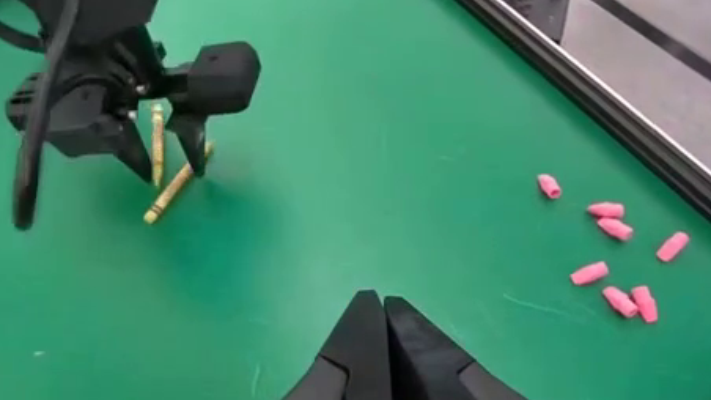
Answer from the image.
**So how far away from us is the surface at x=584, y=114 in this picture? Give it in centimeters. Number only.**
51.2

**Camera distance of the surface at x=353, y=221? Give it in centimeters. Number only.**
45.1

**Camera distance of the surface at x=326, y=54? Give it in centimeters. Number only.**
59.1

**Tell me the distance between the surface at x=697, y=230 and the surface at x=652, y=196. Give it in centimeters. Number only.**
4.5

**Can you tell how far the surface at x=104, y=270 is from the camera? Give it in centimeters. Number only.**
43.4

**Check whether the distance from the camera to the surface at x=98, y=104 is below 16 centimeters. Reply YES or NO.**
NO.

